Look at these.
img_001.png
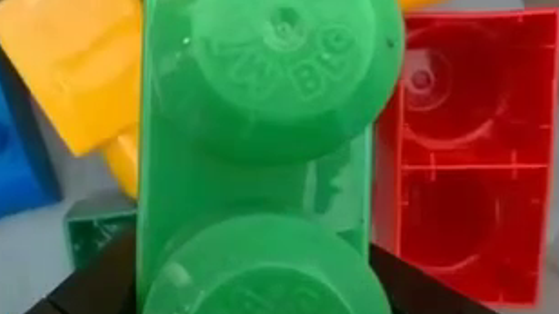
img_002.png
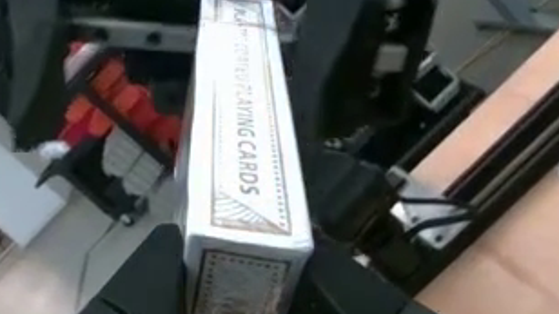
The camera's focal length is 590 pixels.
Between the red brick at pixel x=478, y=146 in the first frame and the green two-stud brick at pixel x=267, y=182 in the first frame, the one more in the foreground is the green two-stud brick.
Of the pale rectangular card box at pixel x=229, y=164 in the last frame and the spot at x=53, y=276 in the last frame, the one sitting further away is the spot at x=53, y=276 in the last frame.
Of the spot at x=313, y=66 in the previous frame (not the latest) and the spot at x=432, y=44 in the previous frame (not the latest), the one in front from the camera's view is the spot at x=313, y=66 in the previous frame (not the latest).
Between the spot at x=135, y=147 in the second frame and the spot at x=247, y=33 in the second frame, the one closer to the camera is the spot at x=247, y=33 in the second frame.
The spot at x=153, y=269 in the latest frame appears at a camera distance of 8 centimetres.
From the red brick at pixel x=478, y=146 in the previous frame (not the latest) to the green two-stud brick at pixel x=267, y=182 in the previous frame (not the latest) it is 8 centimetres.
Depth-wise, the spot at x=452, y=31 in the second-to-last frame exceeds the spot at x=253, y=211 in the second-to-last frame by 5 centimetres.
